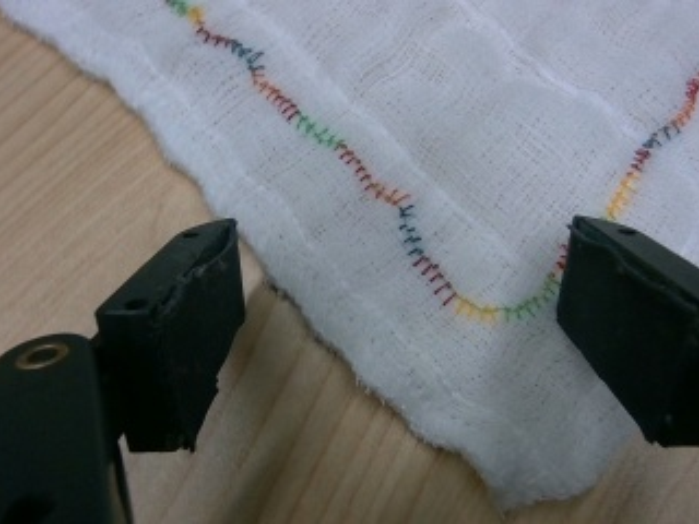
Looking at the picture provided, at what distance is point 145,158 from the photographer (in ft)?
0.390

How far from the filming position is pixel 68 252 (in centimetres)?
11.1

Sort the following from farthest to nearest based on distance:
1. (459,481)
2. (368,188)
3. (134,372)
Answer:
(368,188), (459,481), (134,372)

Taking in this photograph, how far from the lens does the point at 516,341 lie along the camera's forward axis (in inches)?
3.94

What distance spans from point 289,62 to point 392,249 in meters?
0.061

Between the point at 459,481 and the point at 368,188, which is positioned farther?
the point at 368,188

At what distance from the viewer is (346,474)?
92 millimetres

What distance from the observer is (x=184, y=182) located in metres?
0.116

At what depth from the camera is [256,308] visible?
0.343 ft

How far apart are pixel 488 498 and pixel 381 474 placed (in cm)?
2.1

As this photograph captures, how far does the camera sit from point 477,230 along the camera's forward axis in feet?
0.359

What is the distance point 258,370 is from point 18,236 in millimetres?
66

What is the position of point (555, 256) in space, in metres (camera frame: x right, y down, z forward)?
(0.047, -0.001, 0.106)

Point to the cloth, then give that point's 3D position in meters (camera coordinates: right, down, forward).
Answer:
(518,143), at (0.043, -0.030, 0.118)

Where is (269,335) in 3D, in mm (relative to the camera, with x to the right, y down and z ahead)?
(-17, 16, 102)

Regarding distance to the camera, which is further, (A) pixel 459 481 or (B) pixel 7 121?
(B) pixel 7 121

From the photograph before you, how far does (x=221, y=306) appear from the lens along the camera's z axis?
83 millimetres

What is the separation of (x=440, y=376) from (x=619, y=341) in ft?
0.116
